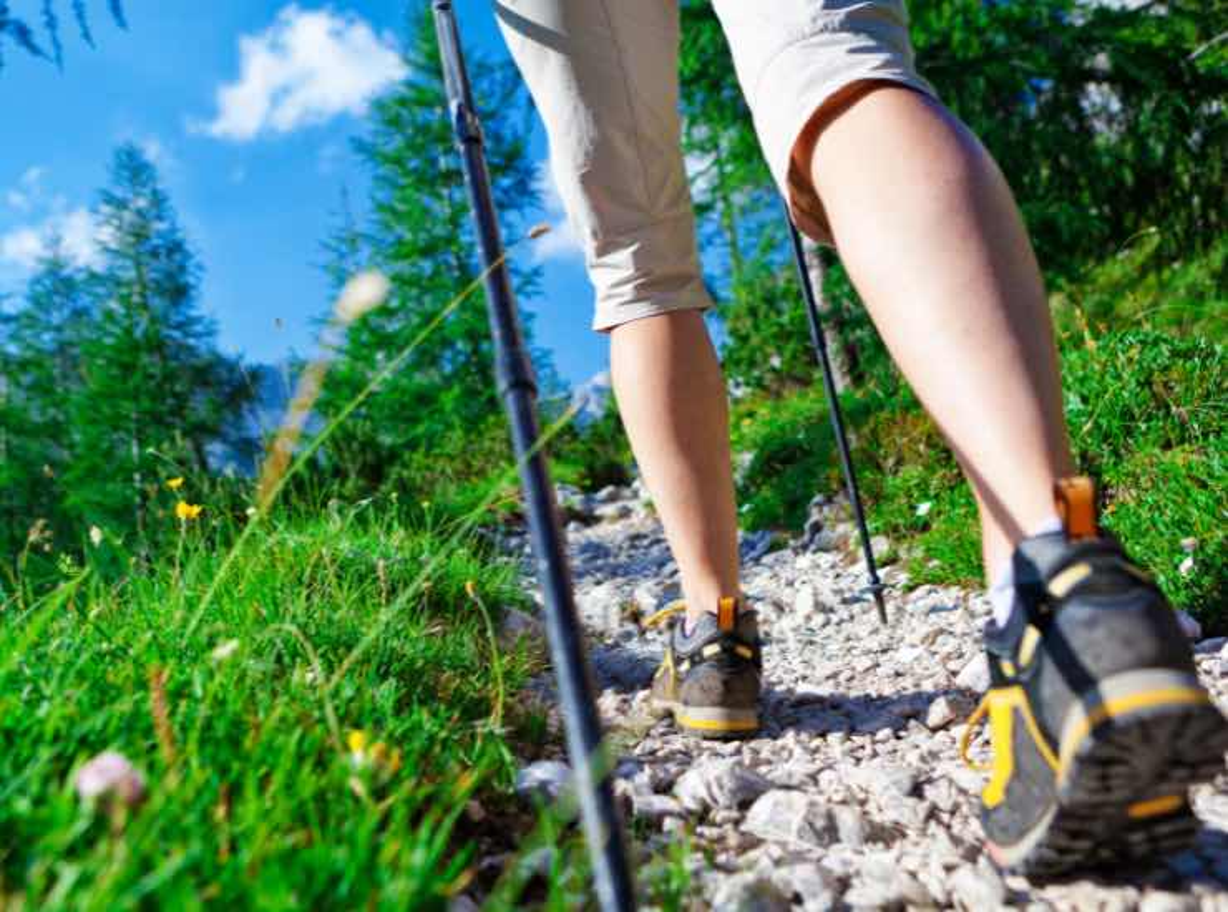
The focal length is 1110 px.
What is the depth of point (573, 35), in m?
0.916
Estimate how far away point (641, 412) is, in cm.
96.9
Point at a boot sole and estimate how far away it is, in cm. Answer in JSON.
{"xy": [711, 720], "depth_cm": 98.3}
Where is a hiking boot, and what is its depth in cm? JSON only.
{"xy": [1091, 710], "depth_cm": 58.2}
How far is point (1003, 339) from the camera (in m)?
0.654
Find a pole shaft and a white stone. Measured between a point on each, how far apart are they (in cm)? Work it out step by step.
Pole shaft: pixel (838, 418), depth ≈ 143.5 cm
White stone: pixel (719, 785), depth ≈ 85.4 cm
Offset in the image plane ≈ 36.8 cm
Depth offset = 143.5 - 85.4 = 58.1 cm
Distance = √(offset in the image plane² + depth offset²) = √(36.8² + 58.1²) = 68.8 cm
